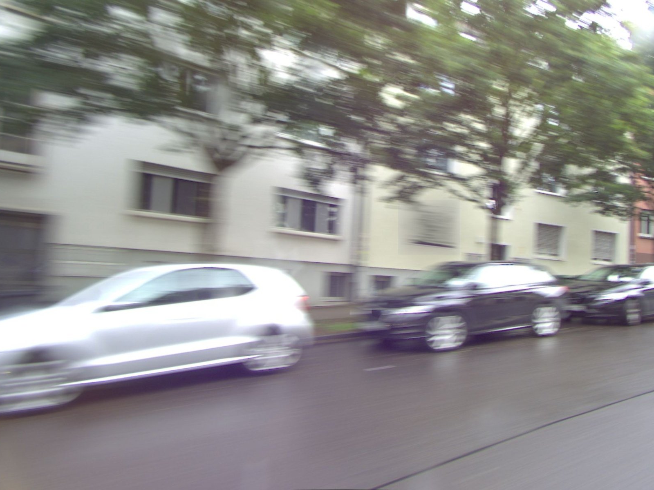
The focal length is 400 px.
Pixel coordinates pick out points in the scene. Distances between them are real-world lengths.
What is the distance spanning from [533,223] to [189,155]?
14.4 metres

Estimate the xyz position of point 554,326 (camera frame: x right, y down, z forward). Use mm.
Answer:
(4853, 1679, 8375)

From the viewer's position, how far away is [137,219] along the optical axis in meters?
10.6

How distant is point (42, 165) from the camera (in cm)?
950

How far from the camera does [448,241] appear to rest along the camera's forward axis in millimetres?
15913

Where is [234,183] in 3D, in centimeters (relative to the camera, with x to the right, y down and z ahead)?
(-271, -174, 1197)

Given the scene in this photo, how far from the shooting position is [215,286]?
641 cm

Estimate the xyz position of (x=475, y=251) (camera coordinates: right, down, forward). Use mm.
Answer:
(6063, 261, 16131)

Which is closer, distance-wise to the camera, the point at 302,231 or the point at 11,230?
the point at 11,230

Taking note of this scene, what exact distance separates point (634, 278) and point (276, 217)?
1002 centimetres

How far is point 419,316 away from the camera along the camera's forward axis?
637 cm

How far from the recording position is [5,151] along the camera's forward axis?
30.5ft

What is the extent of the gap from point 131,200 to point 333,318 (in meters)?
5.96

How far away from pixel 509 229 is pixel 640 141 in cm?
559

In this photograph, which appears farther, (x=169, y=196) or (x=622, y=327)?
(x=169, y=196)

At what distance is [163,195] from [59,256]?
2757 mm

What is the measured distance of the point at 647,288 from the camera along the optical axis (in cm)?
956

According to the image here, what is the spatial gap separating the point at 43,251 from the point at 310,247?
23.2 ft

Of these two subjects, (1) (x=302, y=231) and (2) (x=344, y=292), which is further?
(2) (x=344, y=292)

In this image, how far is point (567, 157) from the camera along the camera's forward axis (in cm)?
1264

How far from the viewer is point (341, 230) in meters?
14.1

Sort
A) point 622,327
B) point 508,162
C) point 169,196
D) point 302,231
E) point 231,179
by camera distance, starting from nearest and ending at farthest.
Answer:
1. point 622,327
2. point 169,196
3. point 231,179
4. point 302,231
5. point 508,162

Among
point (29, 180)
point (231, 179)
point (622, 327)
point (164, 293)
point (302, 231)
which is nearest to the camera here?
point (164, 293)
